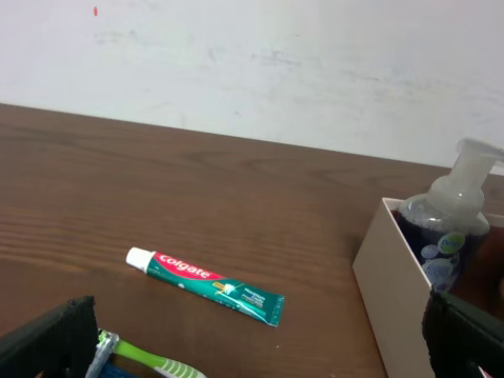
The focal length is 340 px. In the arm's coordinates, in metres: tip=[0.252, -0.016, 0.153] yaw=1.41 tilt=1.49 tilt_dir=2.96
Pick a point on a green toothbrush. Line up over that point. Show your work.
Green toothbrush: at (126, 349)
Spot straight below the gripper: below the picture
Gap right in the picture: about -0.060 m
Gap up in the picture: about 0.087 m
Picture right, in the arm's axes = (cos(yaw), sin(yaw)) = (cos(1.41), sin(1.41)) = (0.160, 0.987)
Picture up, in the arm's axes = (-sin(yaw), cos(yaw)) = (-0.987, 0.160)
Move = gap right * picture right + gap up * picture up = -0.060 * (0.160, 0.987) + 0.087 * (-0.987, 0.160) = (-0.095, -0.045) m
Target = tip + move = (0.252, -0.016) + (-0.095, -0.045) = (0.157, -0.061) m
Distance to move = sqrt((-0.095)^2 + (-0.045)^2) = 0.105 m
Lined up already (within 0.02 m)? 0.105 >= 0.02, so no
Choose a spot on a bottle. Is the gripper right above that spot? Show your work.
Bottle: at (444, 226)
Spot straight below the gripper: below the picture
Gap right in the picture: about 0.176 m
Gap up in the picture: about 0.163 m
Picture right, in the arm's axes = (cos(yaw), sin(yaw)) = (cos(1.41), sin(1.41)) = (0.160, 0.987)
Picture up, in the arm's axes = (-sin(yaw), cos(yaw)) = (-0.987, 0.160)
Move = gap right * picture right + gap up * picture up = 0.176 * (0.160, 0.987) + 0.163 * (-0.987, 0.160) = (-0.133, 0.200) m
Target = tip + move = (0.252, -0.016) + (-0.133, 0.200) = (0.119, 0.184) m
Distance to move = sqrt((-0.133)^2 + 0.200^2) = 0.240 m
Lined up (within 0.02 m)? 0.240 >= 0.02, so no
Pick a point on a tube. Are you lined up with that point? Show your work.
Tube: at (257, 303)
Spot straight below the gripper: below the picture
Gap right in the picture: about 0.035 m
Gap up in the picture: about 0.139 m
Picture right, in the arm's axes = (cos(yaw), sin(yaw)) = (cos(1.41), sin(1.41)) = (0.160, 0.987)
Picture up, in the arm's axes = (-sin(yaw), cos(yaw)) = (-0.987, 0.160)
Move = gap right * picture right + gap up * picture up = 0.035 * (0.160, 0.987) + 0.139 * (-0.987, 0.160) = (-0.132, 0.057) m
Target = tip + move = (0.252, -0.016) + (-0.132, 0.057) = (0.120, 0.041) m
Distance to move = sqrt((-0.132)^2 + 0.057^2) = 0.144 m
Lined up (within 0.02 m)? 0.144 >= 0.02, so no
